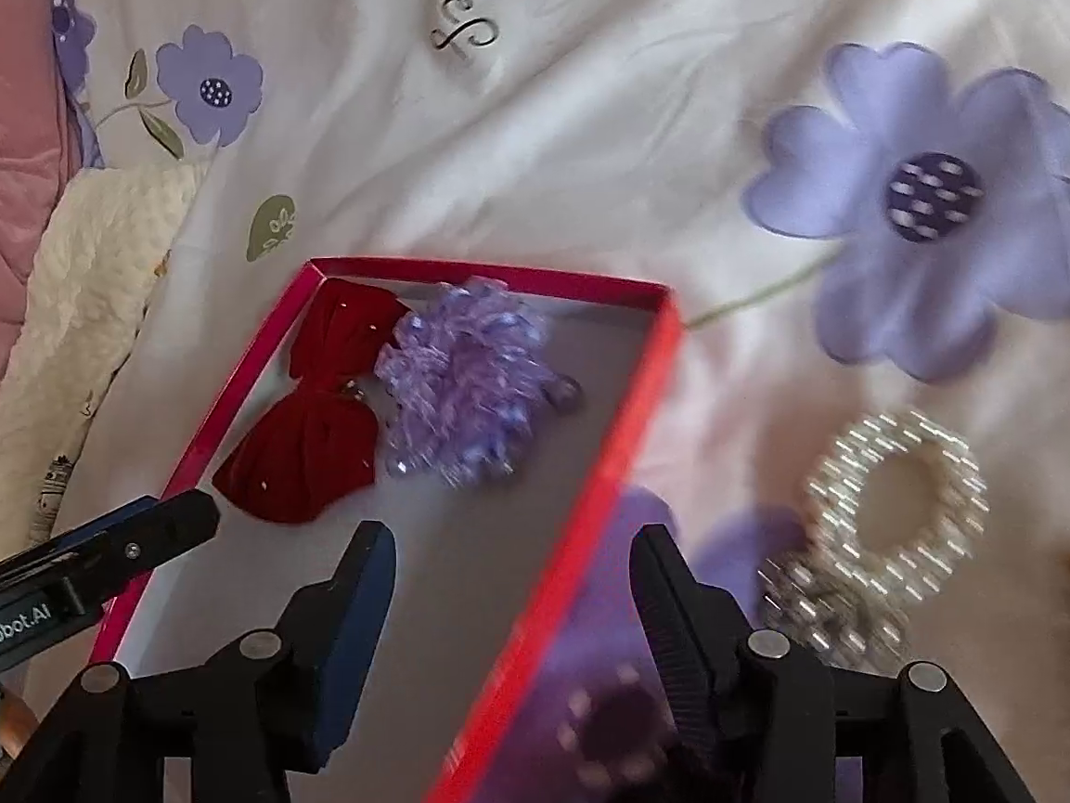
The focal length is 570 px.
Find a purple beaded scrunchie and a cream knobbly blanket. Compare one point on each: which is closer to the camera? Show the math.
Purple beaded scrunchie: at (468, 382), depth ≈ 20.2 cm
Cream knobbly blanket: at (96, 290), depth ≈ 43.9 cm
Compare the depths: 20.2 < 43.9
Closer to the camera: purple beaded scrunchie
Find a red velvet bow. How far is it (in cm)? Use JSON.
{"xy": [310, 420], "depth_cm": 24.7}
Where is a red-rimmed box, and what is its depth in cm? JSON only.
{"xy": [588, 494], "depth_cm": 16.1}
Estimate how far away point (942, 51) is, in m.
0.17
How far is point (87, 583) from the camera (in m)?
0.12
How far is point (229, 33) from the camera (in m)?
0.38
